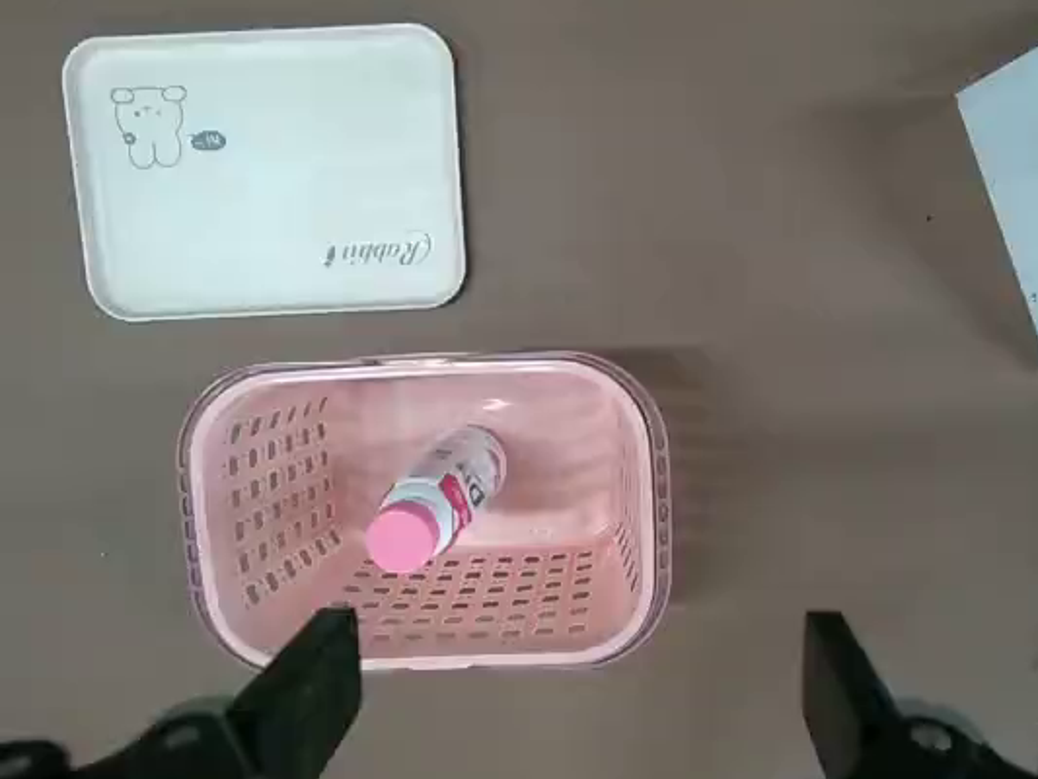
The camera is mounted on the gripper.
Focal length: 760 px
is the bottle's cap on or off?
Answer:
on
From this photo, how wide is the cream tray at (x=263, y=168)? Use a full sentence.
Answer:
The width across the cream tray at (x=263, y=168) works out to 22.3 cm.
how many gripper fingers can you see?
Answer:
two
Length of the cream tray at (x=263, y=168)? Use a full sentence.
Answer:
At its longest, the cream tray at (x=263, y=168) measures roughly 31.5 cm.
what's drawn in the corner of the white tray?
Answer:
a cartoon animal outline
